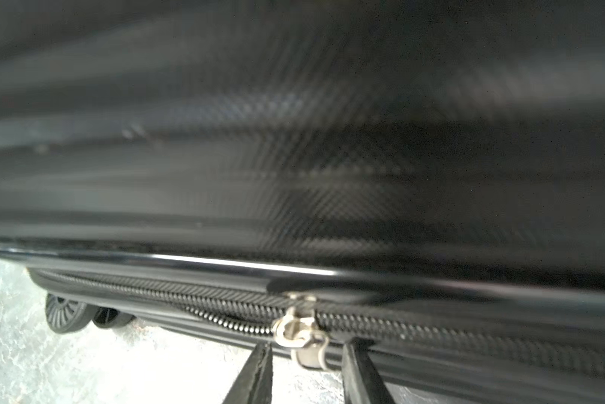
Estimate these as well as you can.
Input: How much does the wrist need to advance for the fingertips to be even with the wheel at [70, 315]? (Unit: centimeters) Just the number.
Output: 7.7
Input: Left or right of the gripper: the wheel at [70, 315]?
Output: left
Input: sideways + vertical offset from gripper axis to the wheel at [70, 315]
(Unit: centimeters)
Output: left 18.2 and down 5.9
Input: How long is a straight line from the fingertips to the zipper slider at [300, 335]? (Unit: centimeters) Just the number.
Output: 1.3
